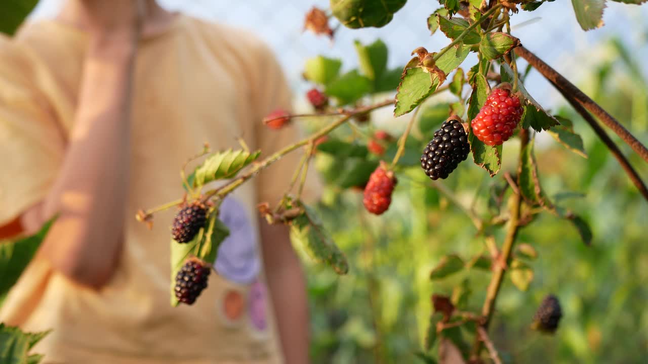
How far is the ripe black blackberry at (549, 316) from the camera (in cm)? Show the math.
Edges: (556, 295), (542, 333)
True span ≈ 3.3 cm
Span in the image = sqrt((556 - 542)^2 + (333 - 295)^2) = 40 px
Focal length ≈ 580 px
Distance from the camera = focal length * true span / span in the image = 580 * 3.3 / 40 = 47.9 cm
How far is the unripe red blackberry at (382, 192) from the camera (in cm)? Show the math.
Edges: (386, 164), (370, 213)
True span ≈ 3.6 cm
Span in the image = sqrt((386 - 370)^2 + (213 - 164)^2) = 52 px
Distance from the camera = focal length * true span / span in the image = 580 * 3.6 / 52 = 40.2 cm
